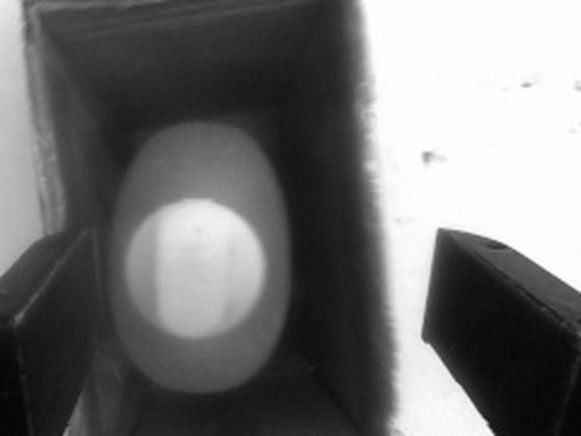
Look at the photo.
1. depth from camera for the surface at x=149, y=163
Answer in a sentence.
The surface at x=149, y=163 sits about 15.5cm away.
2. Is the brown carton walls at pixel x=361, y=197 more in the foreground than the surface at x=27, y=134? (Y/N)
Y
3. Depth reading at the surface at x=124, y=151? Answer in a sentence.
It's roughly 26.8cm from the lens.
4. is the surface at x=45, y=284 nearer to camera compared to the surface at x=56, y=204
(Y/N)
Y
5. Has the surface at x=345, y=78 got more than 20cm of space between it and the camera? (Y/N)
N
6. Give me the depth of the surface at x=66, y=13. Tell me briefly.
Depth: 15.1cm.
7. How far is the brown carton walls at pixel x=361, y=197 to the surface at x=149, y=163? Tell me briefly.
6.5cm or so.
